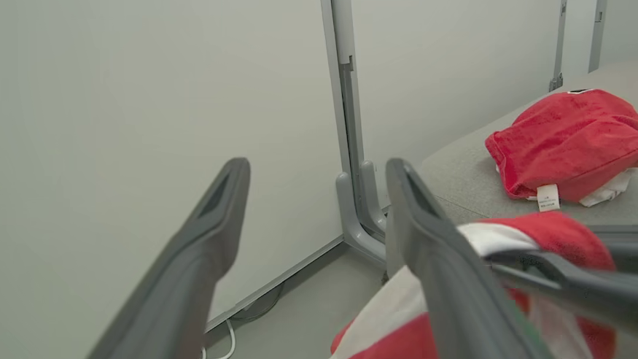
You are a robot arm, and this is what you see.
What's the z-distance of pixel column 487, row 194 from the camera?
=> 49.0 centimetres.
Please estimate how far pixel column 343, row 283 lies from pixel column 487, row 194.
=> 47.2 centimetres.
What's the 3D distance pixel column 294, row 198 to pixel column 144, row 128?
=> 33.6 centimetres.
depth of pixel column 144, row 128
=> 55.0 centimetres.
